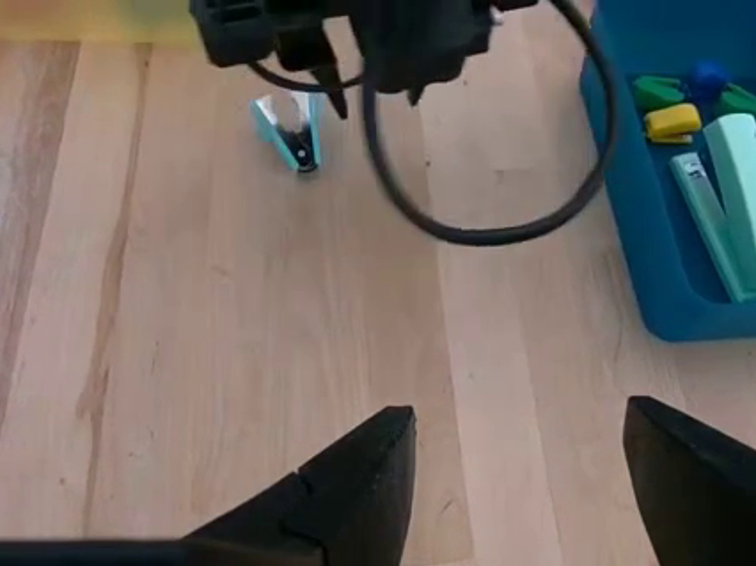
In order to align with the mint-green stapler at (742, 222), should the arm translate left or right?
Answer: Right
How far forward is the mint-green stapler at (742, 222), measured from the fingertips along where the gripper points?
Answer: Roughly 26.7 centimeters
